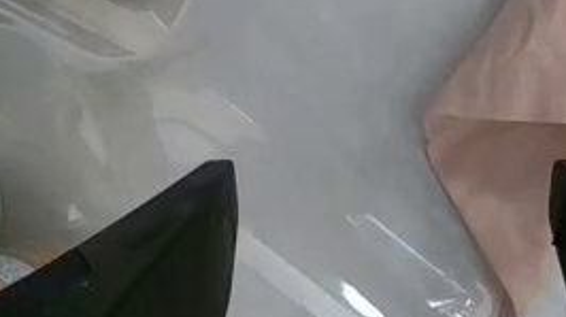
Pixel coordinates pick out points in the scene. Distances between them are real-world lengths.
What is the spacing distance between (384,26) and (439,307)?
0.134 m

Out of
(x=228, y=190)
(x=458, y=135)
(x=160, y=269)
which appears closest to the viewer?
(x=160, y=269)

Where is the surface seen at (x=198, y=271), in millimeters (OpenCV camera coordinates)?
(-10, 13, 88)

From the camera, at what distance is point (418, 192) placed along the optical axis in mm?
325

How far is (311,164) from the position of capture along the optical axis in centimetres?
32.6

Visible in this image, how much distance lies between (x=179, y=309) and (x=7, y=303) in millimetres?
20

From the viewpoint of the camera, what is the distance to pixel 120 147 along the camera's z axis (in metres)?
0.328

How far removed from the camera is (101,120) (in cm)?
32.8

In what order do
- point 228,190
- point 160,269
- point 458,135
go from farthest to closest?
point 458,135 > point 228,190 > point 160,269

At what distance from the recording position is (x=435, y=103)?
29.9 centimetres

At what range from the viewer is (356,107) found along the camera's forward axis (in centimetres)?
32.5

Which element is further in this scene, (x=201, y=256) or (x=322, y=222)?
(x=322, y=222)

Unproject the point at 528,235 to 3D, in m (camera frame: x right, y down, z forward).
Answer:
(0.107, 0.033, 0.300)

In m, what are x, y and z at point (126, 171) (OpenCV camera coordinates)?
(-0.071, 0.005, 0.328)

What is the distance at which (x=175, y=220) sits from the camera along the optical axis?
0.085m

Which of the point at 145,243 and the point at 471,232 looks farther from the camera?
the point at 471,232

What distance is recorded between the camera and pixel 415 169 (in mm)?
325

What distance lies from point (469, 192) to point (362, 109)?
0.203 feet

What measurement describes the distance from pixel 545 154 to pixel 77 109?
0.699 feet

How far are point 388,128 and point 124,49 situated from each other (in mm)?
129

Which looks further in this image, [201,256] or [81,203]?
[81,203]

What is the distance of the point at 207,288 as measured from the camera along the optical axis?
92mm

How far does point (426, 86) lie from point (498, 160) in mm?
49
